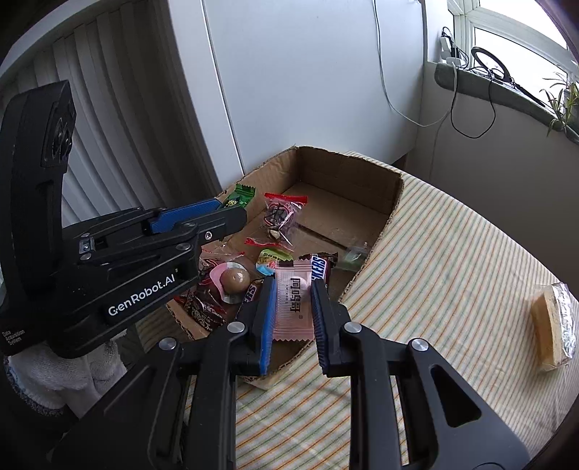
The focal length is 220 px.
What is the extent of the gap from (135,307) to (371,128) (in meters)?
0.51

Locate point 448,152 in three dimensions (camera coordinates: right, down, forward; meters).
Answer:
(0.489, -0.238, 0.536)

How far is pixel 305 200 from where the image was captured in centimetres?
28.1

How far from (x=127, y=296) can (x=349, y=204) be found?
0.28 meters

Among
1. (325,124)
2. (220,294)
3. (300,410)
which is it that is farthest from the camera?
(325,124)

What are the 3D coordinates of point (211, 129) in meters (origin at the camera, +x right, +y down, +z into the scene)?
(-0.091, -0.113, 0.228)

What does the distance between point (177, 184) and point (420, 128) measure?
70.4 cm

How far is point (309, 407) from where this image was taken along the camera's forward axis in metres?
0.14

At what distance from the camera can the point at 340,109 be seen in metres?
0.35

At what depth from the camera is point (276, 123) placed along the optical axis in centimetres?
28.9

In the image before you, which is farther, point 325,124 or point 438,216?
point 325,124

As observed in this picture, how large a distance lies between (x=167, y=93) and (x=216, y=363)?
36.3 cm

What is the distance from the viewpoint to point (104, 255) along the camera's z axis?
0.07 m

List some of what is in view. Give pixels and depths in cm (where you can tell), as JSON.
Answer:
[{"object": "tablecloth", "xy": [452, 272], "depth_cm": 20.4}, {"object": "red-topped clear bag", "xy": [284, 211]}, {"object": "pink snack packet", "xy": [292, 306], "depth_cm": 12.2}, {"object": "wrapped yellow cake slice", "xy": [552, 327]}, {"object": "round brown candy", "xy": [234, 278], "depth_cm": 20.1}, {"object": "open cardboard box", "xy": [393, 187], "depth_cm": 24.6}]

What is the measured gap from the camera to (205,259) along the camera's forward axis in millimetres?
212

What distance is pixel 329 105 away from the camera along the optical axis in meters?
0.33

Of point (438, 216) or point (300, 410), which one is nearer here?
point (300, 410)

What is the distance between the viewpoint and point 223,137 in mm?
243
